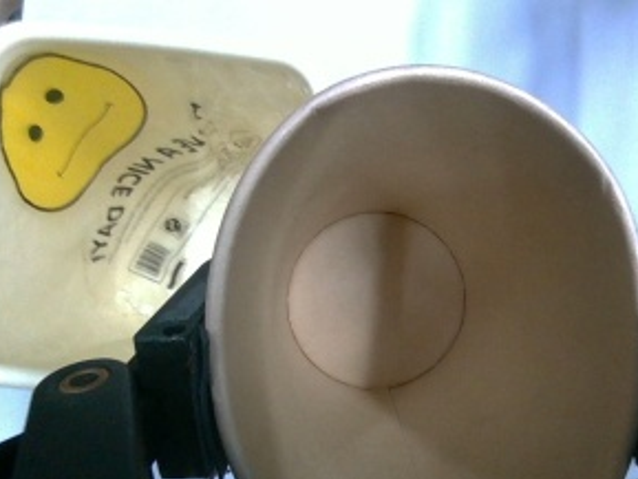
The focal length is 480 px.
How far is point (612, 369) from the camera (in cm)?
7.8
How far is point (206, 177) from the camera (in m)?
0.327
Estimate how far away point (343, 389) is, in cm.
13.8
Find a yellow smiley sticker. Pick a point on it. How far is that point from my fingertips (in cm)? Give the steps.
Where the fingertips would meet: at (414, 297), depth ≈ 11.4 cm
Yellow smiley sticker: at (71, 109), depth ≈ 24.6 cm
Forward = object depth - fingertip depth = 24.6 - 11.4 = 13.2 cm
Right of the fingertips ≈ -16.6 cm
Down from the fingertips ≈ -8.8 cm
Straight-line distance = √(forward² + right² + down²) = √(13.2² + (-16.6)² + (-8.8)²) = 23.0 cm
